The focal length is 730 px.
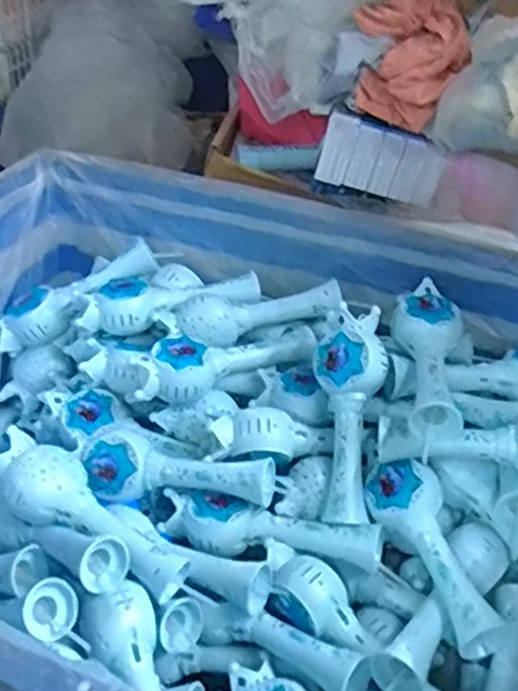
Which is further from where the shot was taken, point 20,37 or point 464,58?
point 20,37

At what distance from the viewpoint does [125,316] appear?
890mm

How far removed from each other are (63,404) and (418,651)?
0.47 metres

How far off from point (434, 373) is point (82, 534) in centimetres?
38.6

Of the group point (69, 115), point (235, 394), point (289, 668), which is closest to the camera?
point (289, 668)

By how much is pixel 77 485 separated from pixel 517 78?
60.7 cm

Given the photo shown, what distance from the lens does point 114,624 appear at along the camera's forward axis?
662mm

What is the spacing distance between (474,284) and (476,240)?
0.06m

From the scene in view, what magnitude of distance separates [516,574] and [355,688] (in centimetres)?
19.7

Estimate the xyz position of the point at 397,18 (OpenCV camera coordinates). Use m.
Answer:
(0.159, -0.375, 0.822)

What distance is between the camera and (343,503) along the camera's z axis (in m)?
0.76

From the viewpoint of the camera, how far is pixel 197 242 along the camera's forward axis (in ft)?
3.24

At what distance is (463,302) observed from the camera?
2.929 ft

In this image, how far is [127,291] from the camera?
0.90 meters

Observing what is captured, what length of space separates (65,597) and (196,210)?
49.6 cm

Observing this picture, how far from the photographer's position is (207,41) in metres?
1.92

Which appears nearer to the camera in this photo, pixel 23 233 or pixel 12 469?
pixel 12 469

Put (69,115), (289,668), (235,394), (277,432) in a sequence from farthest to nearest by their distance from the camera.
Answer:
(69,115) → (235,394) → (277,432) → (289,668)

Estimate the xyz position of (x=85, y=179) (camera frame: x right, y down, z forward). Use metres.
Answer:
(-0.239, -0.228, 1.002)

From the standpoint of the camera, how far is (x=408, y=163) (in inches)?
34.68

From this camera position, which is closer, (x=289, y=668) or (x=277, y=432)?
(x=289, y=668)

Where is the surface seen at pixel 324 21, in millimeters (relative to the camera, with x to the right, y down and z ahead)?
(77, -379, 843)

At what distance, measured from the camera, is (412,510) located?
73.6 cm
